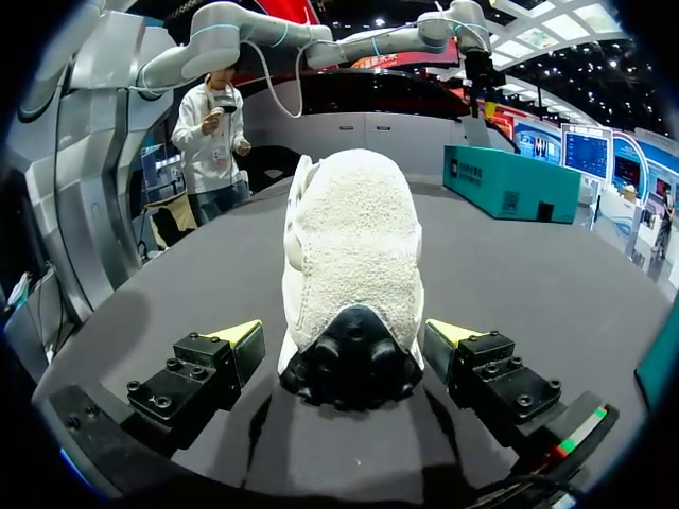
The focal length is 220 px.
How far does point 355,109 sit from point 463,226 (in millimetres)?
2469

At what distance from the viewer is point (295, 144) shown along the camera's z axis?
7.996ft

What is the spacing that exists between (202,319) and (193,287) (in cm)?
6.5

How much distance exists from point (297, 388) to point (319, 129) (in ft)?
8.736

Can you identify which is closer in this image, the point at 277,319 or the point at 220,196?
the point at 277,319

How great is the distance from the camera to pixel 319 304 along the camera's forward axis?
78 mm

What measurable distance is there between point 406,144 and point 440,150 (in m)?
0.420

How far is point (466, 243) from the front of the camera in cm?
29.1

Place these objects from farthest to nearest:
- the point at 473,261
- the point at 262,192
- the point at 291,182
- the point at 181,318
the point at 291,182
the point at 262,192
the point at 473,261
the point at 181,318

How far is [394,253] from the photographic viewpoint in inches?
2.94

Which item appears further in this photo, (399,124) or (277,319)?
(399,124)

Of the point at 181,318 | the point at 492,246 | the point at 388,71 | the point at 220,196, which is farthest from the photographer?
the point at 388,71

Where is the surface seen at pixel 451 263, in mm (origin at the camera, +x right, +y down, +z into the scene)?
(130, 22, 245)

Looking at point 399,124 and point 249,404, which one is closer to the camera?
point 249,404

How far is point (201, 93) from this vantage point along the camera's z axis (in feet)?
2.610

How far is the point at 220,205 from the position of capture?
3.686ft

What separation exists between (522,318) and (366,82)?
109.68 inches

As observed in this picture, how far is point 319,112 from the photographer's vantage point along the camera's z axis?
7.600ft

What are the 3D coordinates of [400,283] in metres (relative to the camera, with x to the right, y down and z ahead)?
(0.020, 0.013, 0.075)

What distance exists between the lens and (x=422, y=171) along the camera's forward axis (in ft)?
8.030

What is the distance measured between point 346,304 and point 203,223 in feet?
4.254

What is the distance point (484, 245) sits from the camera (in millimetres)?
283

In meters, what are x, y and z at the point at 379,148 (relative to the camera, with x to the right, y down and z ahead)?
(0.429, -1.102, 2.394)
